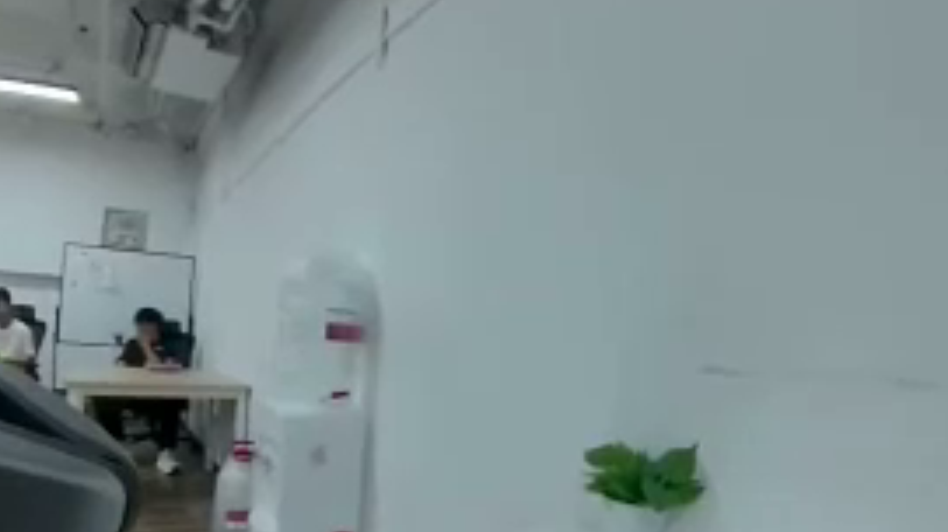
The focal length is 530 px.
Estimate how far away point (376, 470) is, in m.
1.429
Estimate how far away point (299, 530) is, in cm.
134.0
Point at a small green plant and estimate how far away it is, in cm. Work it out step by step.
Position in the image: (659, 481)
Opposite edges: (589, 479), (697, 479)
Size in the image = 697 - 589 = 108 px
True size: about 14.9 cm
Depth = focal length * true size / size in the image = 530 * 14.9 / 108 = 73.1 cm
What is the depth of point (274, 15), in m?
2.636
